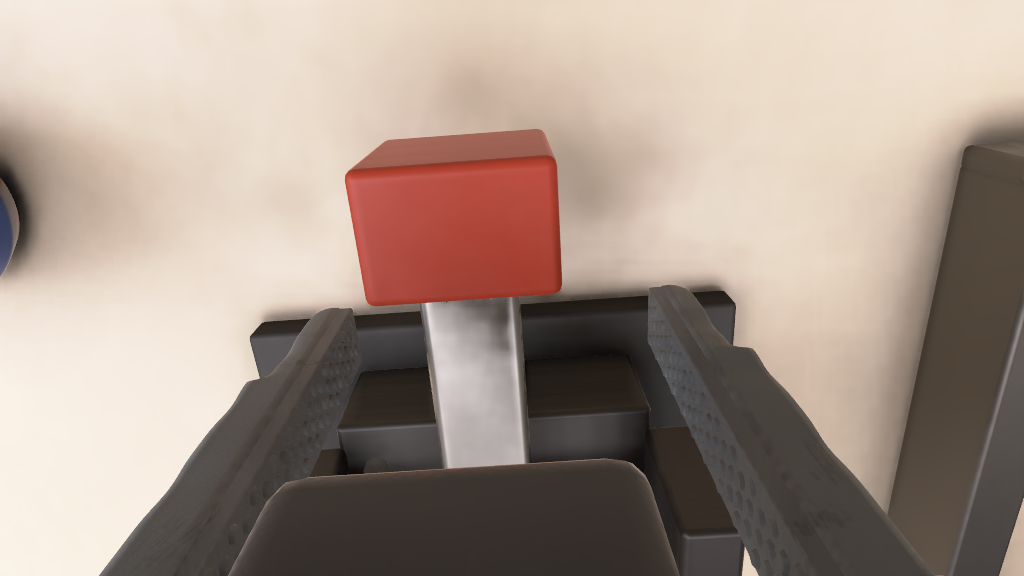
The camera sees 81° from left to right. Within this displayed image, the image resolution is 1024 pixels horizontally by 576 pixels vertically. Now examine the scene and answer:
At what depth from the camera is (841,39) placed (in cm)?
18.6

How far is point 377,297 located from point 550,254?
3.6 centimetres

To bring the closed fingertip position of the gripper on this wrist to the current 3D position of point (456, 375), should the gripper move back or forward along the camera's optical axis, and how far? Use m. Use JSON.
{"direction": "back", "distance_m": 0.031}

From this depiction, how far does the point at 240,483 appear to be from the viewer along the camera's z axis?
0.100 metres

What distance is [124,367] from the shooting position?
0.747 ft

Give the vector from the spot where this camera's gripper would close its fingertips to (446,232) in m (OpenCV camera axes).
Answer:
(-0.010, -0.021, -0.053)

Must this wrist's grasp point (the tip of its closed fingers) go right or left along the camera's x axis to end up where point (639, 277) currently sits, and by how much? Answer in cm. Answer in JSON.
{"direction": "right", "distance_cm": 4.8}

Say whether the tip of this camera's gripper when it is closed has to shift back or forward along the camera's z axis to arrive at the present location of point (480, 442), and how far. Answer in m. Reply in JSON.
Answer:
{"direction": "back", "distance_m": 0.024}

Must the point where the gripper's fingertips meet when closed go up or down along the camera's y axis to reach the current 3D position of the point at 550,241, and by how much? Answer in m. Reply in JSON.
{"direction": "up", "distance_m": 0.019}

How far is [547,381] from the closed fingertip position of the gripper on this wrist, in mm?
38

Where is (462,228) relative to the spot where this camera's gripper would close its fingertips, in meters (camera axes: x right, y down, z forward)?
(-0.007, -0.021, -0.054)

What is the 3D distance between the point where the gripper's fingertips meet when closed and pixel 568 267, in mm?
54

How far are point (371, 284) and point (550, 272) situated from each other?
0.116 feet

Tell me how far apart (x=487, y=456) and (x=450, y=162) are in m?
0.073

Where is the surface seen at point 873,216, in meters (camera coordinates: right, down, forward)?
(0.125, -0.025, 0.208)

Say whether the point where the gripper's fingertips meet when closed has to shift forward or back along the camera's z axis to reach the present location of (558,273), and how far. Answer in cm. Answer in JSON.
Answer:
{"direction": "back", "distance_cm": 4.9}

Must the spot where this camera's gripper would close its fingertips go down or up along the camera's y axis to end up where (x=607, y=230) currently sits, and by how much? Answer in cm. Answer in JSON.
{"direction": "up", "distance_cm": 3.0}

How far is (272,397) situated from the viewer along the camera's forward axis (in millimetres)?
123

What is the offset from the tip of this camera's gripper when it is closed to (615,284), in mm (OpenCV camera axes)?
(40, -11, 48)

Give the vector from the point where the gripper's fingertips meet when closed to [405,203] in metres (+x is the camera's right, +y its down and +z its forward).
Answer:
(-0.017, -0.026, -0.055)
